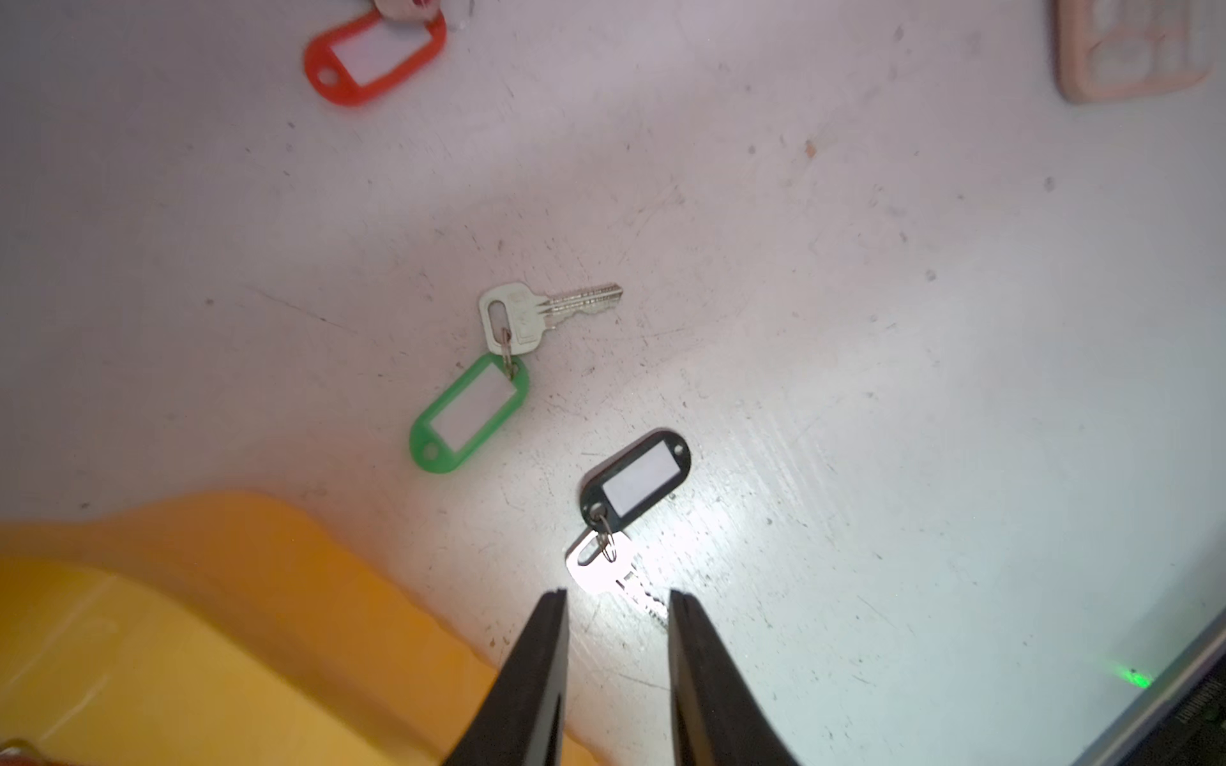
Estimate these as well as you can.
The physical width of the black-tagged key located at (x=644, y=472) comes out to 24 millimeters.
In the real world, the longest dimension of the black-tagged key located at (x=644, y=472) is about 49 millimeters.
The white label located at (x=479, y=403) lies at roughly 153 millimeters from the camera.
